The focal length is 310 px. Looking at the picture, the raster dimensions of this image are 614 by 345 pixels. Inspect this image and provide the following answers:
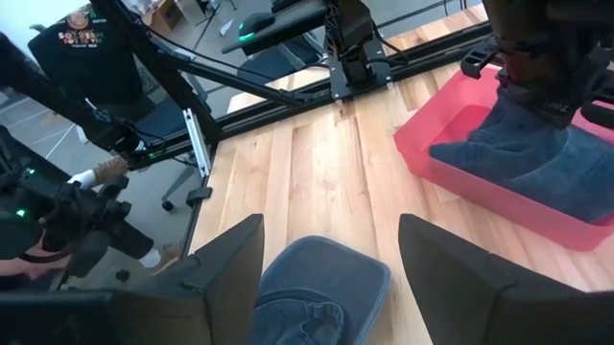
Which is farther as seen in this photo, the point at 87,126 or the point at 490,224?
the point at 87,126

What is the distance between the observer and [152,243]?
1802 millimetres

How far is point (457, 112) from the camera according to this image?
518mm

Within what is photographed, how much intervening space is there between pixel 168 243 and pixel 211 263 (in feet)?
6.653

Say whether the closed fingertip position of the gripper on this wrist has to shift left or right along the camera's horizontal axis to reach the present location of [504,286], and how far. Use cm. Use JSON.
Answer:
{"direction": "right", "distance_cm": 2.9}

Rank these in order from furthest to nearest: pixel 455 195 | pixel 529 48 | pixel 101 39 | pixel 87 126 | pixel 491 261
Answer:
pixel 101 39 > pixel 87 126 > pixel 455 195 > pixel 529 48 > pixel 491 261

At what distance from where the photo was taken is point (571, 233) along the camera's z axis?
12.28 inches

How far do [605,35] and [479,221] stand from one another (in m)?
0.224

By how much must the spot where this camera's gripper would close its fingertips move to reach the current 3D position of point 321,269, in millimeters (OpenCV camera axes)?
(13, 108, 308)

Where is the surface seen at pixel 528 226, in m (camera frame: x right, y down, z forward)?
(0.260, 0.059, 0.358)

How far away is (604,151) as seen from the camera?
1.097ft

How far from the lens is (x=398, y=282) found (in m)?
0.384

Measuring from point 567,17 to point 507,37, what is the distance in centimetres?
5.2

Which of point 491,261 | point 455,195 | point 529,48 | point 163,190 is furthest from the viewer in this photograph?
point 163,190

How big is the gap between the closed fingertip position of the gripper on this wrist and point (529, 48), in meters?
0.271

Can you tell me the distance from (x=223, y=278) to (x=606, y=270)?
0.412 meters

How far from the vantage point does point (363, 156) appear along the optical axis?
54.0cm

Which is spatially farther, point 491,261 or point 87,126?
point 87,126

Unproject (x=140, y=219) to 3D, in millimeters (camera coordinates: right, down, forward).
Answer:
(-1139, 310, 2155)

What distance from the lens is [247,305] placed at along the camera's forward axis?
0.275 ft

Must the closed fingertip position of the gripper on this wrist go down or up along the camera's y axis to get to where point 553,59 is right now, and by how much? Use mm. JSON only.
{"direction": "up", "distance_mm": 119}

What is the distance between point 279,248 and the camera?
486 mm

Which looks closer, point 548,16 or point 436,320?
point 436,320

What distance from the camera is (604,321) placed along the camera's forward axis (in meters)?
0.042

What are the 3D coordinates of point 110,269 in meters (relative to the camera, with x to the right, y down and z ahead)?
(-1.209, 0.590, 1.929)

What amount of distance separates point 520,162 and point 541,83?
0.098 metres

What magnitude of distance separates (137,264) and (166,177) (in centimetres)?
71.3
